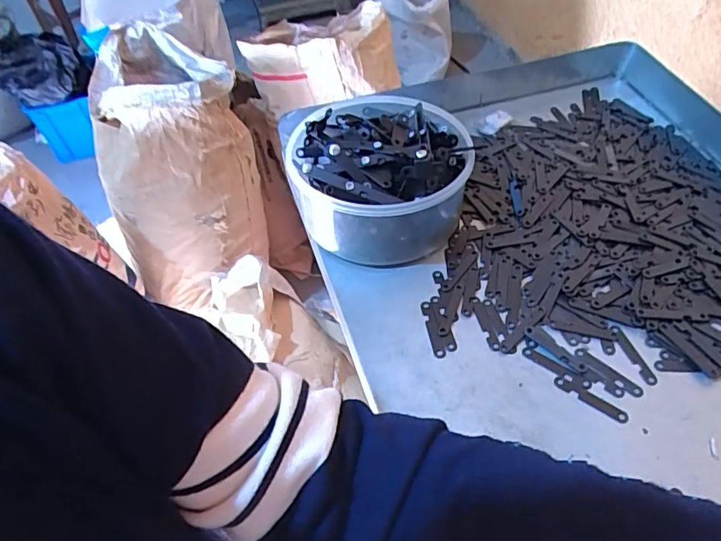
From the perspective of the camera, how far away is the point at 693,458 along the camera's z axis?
0.307 m

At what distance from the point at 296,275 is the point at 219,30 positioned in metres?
0.714

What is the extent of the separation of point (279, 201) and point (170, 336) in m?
1.322

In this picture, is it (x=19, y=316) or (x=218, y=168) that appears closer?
(x=19, y=316)

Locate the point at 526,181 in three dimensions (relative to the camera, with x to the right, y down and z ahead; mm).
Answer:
(159, -83, 493)

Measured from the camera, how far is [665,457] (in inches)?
12.15

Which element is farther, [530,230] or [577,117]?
[577,117]

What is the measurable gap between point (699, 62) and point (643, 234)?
131.1 centimetres

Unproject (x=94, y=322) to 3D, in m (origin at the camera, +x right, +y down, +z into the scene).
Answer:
(-0.101, 0.021, 0.207)

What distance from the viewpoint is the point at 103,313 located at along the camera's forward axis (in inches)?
8.43

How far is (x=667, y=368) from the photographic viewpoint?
1.151 feet

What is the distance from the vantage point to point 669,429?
0.320 m

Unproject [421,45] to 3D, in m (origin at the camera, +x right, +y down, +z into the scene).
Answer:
(0.272, -0.946, 2.291)

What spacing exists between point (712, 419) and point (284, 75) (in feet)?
3.640

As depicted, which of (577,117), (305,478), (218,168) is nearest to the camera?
(305,478)

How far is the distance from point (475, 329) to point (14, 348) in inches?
11.51

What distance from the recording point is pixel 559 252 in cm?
42.5

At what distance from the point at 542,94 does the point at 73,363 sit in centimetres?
56.5

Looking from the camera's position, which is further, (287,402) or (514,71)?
(514,71)

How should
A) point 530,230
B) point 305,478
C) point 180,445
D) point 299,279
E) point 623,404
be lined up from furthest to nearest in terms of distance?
point 299,279 > point 530,230 > point 623,404 > point 305,478 > point 180,445

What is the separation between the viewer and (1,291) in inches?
7.08

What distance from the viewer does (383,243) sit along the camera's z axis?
41.8 cm

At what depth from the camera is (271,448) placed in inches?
9.43
